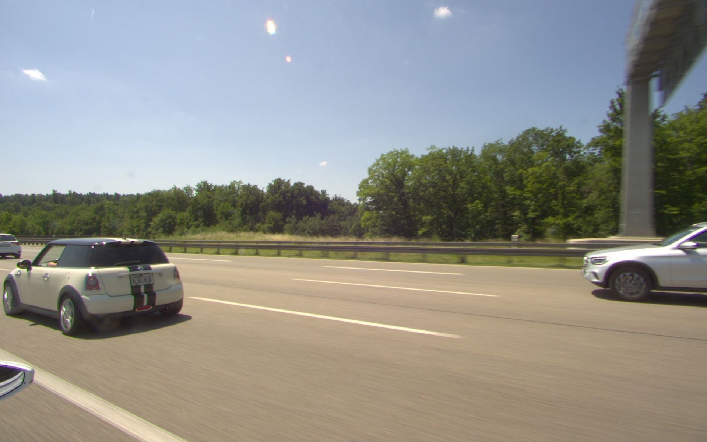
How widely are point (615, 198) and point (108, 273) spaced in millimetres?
49028

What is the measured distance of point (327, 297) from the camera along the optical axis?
27.3 ft

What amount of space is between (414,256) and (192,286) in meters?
16.6

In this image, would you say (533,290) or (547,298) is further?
(533,290)

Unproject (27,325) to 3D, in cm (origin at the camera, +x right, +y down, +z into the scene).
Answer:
(-521, 150, 577)

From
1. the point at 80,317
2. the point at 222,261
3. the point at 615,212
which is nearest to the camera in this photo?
the point at 80,317

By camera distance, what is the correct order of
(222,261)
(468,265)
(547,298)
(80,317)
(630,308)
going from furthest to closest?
(222,261) → (468,265) → (547,298) → (630,308) → (80,317)

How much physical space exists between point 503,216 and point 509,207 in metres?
1.61

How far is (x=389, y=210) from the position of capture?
63.3m

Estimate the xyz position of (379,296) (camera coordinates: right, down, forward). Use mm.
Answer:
(597, 1546, 8482)

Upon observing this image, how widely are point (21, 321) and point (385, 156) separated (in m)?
60.1

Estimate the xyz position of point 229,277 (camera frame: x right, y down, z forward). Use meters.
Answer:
(-4.14, 1.59, 12.07)

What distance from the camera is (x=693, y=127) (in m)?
37.1

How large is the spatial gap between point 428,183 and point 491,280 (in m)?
45.6

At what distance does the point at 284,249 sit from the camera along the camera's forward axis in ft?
73.5

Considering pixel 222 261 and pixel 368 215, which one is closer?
pixel 222 261

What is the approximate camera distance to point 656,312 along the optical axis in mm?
6668

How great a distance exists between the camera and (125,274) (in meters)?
4.77

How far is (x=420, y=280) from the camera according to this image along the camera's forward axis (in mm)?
11344

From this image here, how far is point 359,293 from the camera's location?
8837 mm

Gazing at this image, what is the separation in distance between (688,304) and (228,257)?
20.0 metres

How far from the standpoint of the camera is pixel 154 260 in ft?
19.7

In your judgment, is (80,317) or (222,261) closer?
(80,317)
